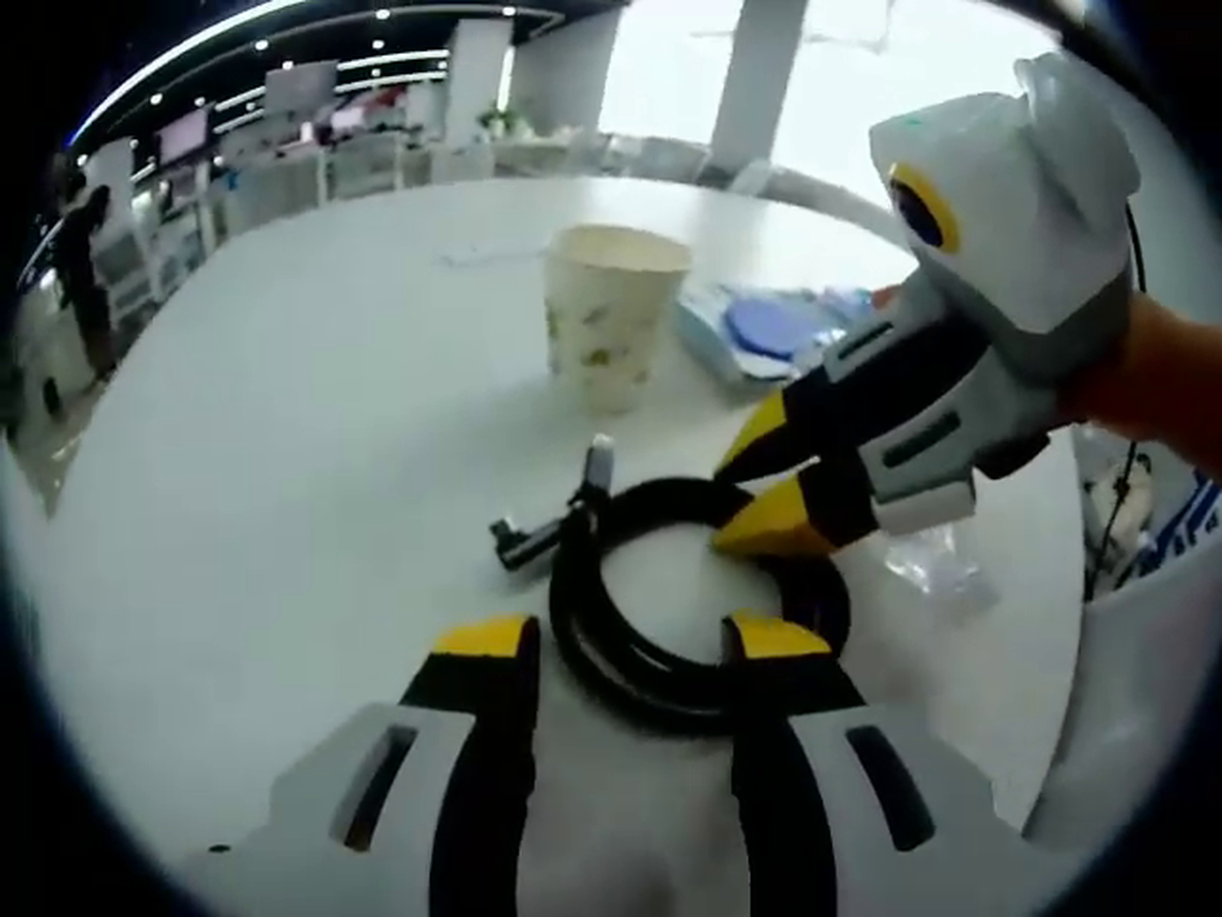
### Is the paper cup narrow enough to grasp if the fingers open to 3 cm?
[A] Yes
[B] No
B

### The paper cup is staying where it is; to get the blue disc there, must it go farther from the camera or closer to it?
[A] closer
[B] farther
A

